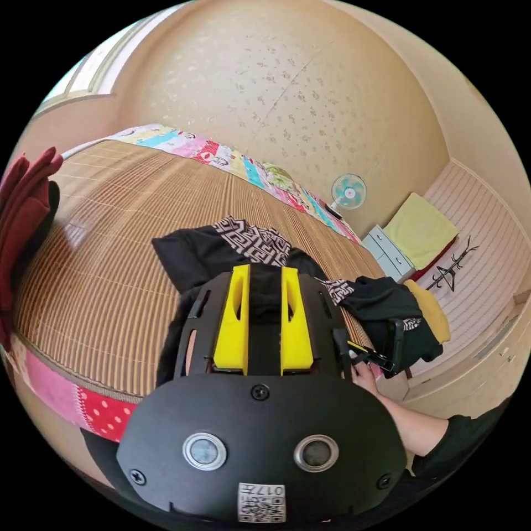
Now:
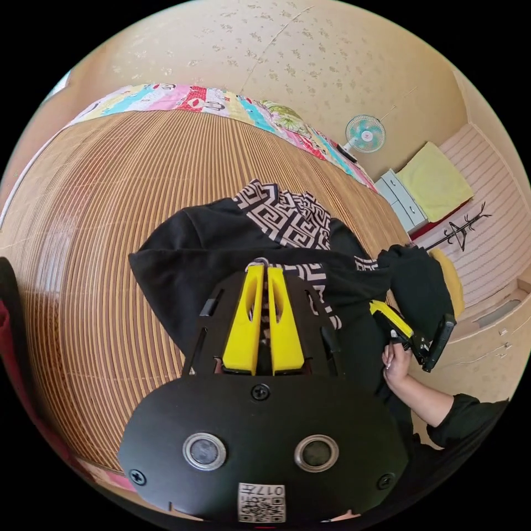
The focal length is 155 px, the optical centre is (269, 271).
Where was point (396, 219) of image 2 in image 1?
[377, 266]
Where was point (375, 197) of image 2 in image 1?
[354, 246]
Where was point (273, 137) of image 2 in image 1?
[261, 192]
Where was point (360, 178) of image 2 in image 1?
[341, 231]
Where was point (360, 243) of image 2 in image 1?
[321, 272]
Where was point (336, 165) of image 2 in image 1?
[316, 218]
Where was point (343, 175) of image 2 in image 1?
[321, 226]
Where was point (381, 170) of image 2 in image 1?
[368, 226]
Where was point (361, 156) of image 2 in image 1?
[346, 213]
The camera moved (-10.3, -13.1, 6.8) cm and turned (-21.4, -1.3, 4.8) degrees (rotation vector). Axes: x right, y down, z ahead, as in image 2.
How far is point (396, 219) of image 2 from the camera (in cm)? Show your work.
In image 1: (377, 266)
Lens distortion: too large to triangulate
Depth by eye: about 103.8 cm
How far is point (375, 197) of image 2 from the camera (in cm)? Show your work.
In image 1: (354, 246)
Lens distortion: too large to triangulate
Depth by eye: about 98.4 cm
